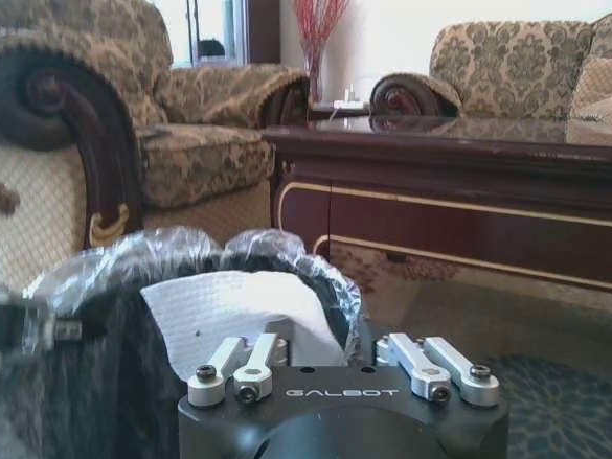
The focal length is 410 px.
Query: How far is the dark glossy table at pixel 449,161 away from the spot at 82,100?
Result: about 733 millimetres
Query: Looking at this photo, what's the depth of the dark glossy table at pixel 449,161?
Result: about 620 millimetres
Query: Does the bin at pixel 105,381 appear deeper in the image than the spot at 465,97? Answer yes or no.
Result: no
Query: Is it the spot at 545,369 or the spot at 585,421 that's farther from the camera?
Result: the spot at 545,369
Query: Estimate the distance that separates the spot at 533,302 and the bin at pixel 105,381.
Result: about 1227 millimetres
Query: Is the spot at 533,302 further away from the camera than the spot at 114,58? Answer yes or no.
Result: no
